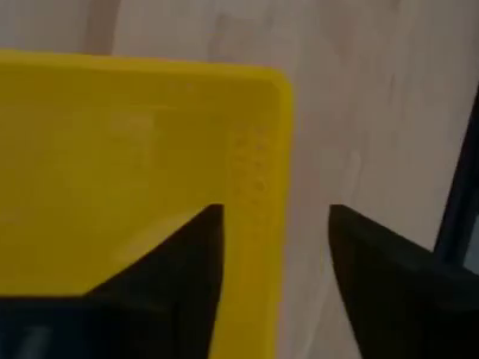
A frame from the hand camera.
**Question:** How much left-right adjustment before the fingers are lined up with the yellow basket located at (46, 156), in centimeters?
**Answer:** left 10.2cm

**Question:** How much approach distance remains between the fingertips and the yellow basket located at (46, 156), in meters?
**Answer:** 0.068m

